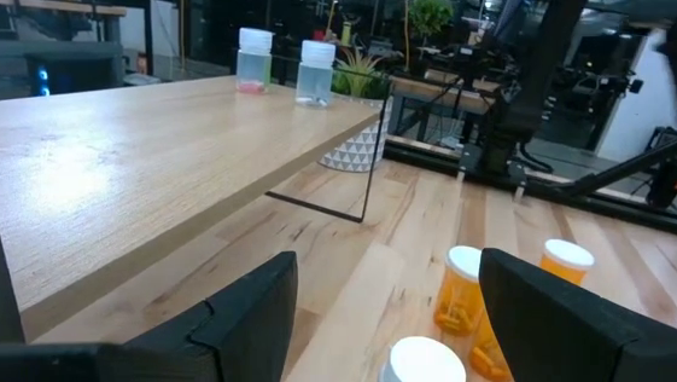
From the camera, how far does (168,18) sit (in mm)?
3869

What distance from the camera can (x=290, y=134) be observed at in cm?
30.1

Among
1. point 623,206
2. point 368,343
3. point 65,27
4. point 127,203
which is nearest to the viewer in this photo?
point 127,203

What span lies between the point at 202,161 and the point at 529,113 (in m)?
0.587

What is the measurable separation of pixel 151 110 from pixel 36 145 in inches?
3.92

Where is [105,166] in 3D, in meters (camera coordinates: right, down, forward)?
(-0.116, -0.012, 0.199)

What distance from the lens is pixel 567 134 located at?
150.35 inches

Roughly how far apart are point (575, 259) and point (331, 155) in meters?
0.409

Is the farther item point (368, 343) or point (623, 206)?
point (623, 206)

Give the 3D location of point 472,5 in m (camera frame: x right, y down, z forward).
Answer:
(1.079, -1.489, 3.125)

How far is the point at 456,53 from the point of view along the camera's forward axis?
81.82 inches

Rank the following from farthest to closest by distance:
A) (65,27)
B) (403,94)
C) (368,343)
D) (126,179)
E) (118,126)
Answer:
(65,27) → (403,94) → (368,343) → (118,126) → (126,179)

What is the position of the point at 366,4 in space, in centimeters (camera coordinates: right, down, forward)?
(24.4, -162.0, 341.9)

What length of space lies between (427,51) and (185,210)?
88.70 inches

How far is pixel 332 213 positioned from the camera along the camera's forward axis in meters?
0.518

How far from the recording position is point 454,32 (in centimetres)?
219.5

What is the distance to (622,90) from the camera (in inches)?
69.26

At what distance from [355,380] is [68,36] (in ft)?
12.878

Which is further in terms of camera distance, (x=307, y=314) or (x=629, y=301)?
(x=629, y=301)

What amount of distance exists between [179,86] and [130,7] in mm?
3981

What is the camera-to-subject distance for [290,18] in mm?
3761

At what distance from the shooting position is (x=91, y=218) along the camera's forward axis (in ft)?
0.503

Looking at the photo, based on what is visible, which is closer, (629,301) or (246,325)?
(246,325)
